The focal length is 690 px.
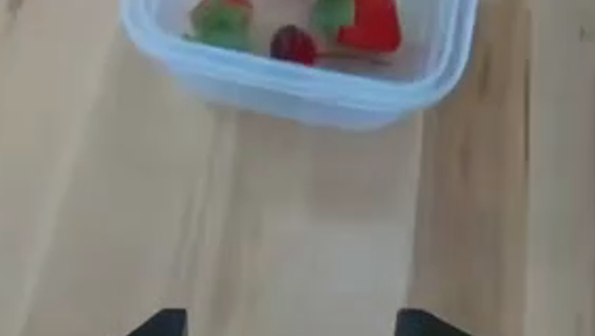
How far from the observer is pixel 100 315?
0.23m

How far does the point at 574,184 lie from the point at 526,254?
0.04 metres

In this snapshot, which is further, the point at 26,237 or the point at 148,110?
the point at 148,110

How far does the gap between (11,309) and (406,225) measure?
14.9 centimetres

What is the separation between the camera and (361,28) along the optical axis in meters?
0.28

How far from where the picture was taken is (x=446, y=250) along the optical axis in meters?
0.26

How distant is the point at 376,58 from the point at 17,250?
0.530ft

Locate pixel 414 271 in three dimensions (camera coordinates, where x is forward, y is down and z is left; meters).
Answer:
(0.256, 0.039, -0.043)

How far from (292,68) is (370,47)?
0.193 feet

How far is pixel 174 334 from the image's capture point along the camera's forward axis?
92 millimetres

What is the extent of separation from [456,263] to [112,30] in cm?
16.8

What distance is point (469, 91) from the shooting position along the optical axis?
0.960ft

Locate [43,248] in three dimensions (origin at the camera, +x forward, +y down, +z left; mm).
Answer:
(243, 29, 94)

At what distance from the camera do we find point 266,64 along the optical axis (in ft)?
0.78

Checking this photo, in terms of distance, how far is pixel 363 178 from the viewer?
0.886ft

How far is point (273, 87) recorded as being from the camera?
0.805 ft

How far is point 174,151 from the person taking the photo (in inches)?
10.48

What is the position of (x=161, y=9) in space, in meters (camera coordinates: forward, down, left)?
(0.293, -0.067, 0.058)

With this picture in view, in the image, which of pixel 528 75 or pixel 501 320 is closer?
pixel 501 320

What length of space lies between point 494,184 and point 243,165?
99 mm

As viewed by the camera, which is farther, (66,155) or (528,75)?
(528,75)
